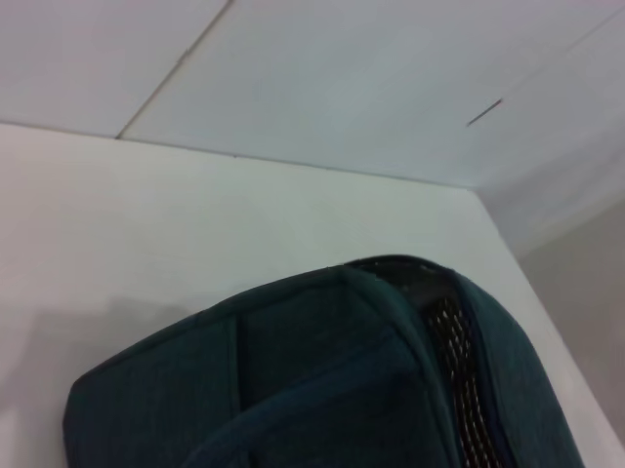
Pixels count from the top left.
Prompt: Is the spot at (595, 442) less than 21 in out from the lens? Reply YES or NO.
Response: NO

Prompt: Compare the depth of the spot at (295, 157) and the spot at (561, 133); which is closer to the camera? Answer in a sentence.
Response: The spot at (295, 157) and the spot at (561, 133) differ in depth, and the closer of them is the spot at (295, 157).

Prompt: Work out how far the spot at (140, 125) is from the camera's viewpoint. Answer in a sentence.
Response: Measured from the camera, the spot at (140, 125) is 16.3 in away.

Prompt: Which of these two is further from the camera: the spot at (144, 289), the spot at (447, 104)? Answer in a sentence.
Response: Given the spot at (144, 289) and the spot at (447, 104), the farther one from the lens is the spot at (447, 104).

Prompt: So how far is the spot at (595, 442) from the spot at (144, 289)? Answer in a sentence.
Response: As the crow flies, the spot at (595, 442) to the spot at (144, 289) is 24.6 in.

